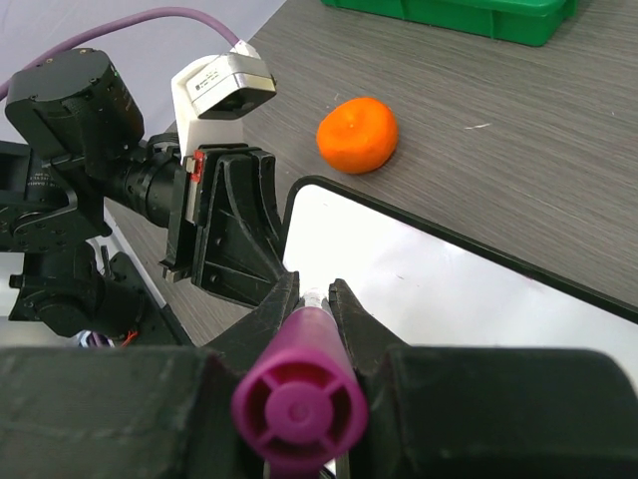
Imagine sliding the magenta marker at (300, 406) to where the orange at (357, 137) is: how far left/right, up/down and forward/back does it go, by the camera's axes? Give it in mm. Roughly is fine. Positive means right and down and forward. [39, -124, 330]
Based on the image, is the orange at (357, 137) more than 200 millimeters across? no
